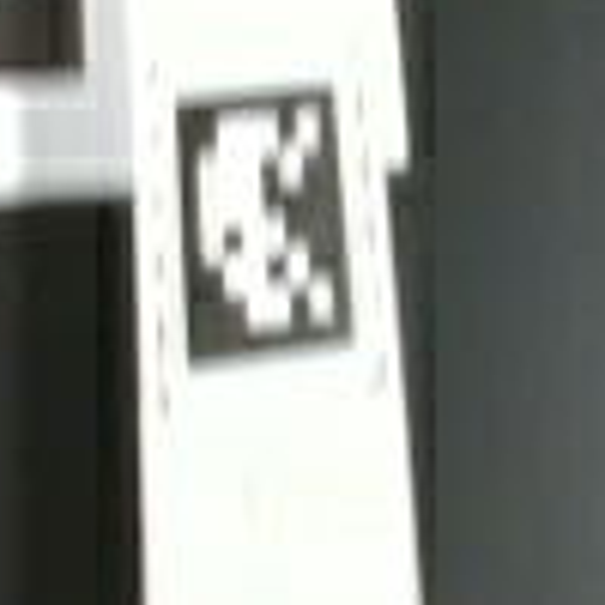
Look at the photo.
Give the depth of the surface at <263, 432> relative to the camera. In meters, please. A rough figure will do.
About 0.11 m.
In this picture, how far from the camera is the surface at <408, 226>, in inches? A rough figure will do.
About 6 in.
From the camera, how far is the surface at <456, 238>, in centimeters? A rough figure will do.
About 15 cm.
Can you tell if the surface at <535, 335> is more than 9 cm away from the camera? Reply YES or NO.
YES.
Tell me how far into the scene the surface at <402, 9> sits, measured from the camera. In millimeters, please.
About 160 mm.
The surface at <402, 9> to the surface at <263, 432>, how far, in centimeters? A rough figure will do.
About 7 cm.
